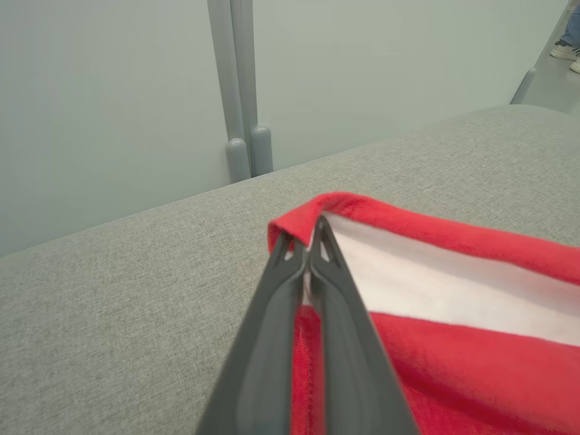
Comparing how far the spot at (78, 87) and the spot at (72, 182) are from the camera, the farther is the spot at (72, 182).
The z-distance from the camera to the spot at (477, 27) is 0.60 metres.
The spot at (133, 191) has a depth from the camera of 0.47 metres.
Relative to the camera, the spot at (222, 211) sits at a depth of 0.24 metres.
